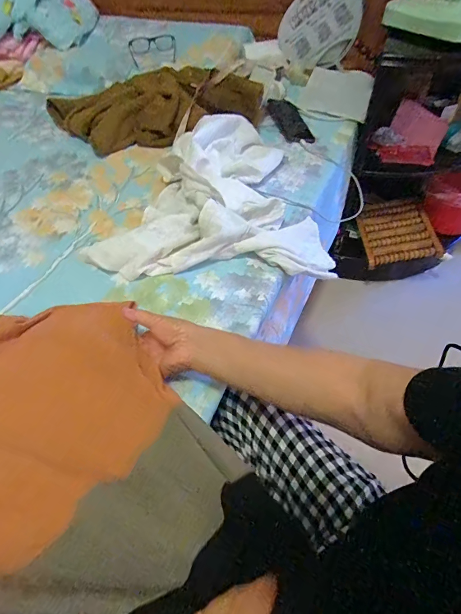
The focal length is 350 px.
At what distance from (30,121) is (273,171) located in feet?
2.271

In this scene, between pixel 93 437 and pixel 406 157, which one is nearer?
pixel 93 437

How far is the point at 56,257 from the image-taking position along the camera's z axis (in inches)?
24.95

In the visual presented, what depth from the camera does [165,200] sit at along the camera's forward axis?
0.684 metres

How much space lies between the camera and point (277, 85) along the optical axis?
0.895m

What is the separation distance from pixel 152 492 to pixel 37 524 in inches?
5.02

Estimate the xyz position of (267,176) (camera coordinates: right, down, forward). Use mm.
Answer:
(77, -274, 745)

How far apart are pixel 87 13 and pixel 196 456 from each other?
4.575 ft

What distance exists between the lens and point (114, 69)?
99.1 cm

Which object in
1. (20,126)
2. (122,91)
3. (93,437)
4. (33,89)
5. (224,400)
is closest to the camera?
(93,437)

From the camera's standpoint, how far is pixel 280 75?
1.001 m

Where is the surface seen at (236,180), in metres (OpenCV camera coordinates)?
(0.011, -0.246, 0.689)

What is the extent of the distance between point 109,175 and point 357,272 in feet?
2.766

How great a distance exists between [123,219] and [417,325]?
1250 millimetres

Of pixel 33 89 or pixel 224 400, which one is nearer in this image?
pixel 224 400

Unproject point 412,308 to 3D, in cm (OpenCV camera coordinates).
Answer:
(71.7, 0.6, 139.6)

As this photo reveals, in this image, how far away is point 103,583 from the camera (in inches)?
11.58

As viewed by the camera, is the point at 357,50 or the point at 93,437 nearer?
the point at 93,437

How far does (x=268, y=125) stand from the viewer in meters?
0.871

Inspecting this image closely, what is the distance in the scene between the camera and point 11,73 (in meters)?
1.032

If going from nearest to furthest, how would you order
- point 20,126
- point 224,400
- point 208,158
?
point 224,400 < point 208,158 < point 20,126

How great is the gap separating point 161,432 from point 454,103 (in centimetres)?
111.2

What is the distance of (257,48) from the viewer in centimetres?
102.7
